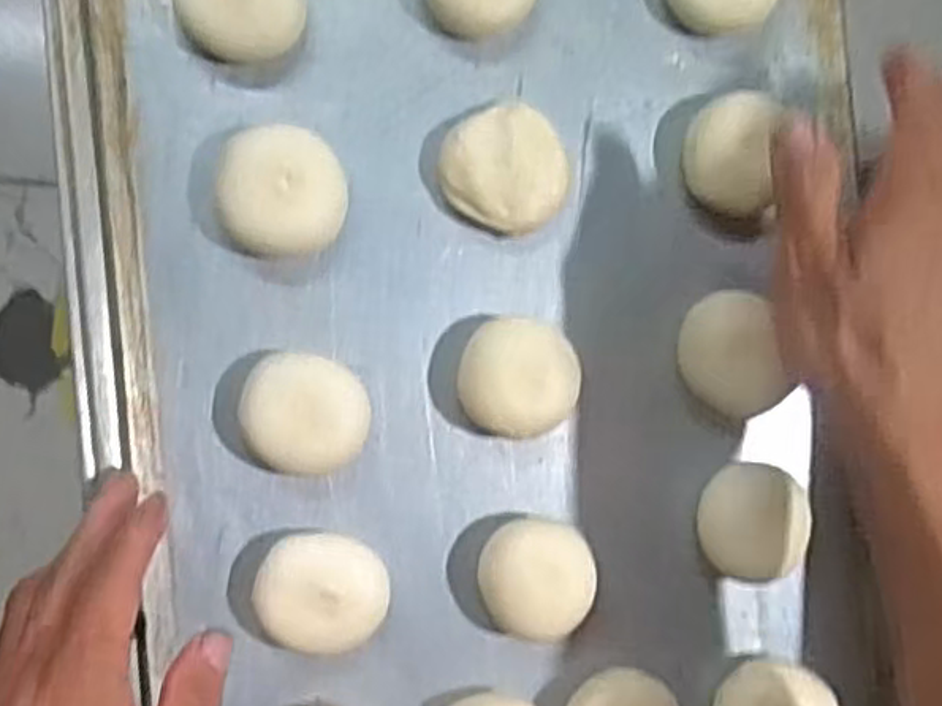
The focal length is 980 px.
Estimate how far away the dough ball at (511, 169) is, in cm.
41.9
